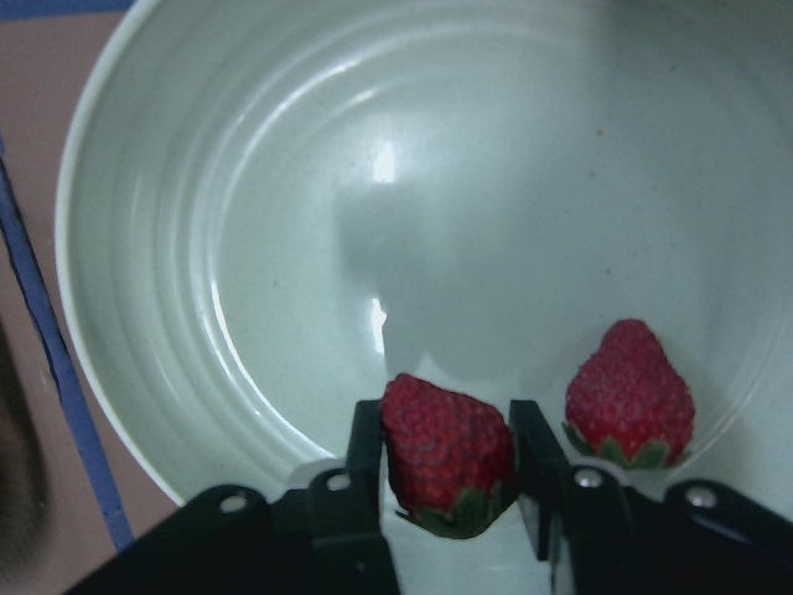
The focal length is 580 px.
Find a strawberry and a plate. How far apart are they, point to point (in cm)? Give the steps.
Strawberry: at (449, 450), depth ~ 13.1 cm
Plate: at (459, 236), depth ~ 14.6 cm
Difference in the image plane ~ 5.0 cm
Depth difference = 14.6 - 13.1 = 1.5 cm
Total distance = sqrt(difference in the image plane**2 + depth difference**2) = sqrt(5.0**2 + 1.5**2) = 5.2 cm
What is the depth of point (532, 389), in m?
0.163
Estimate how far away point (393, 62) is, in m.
0.129
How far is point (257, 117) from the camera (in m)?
0.137
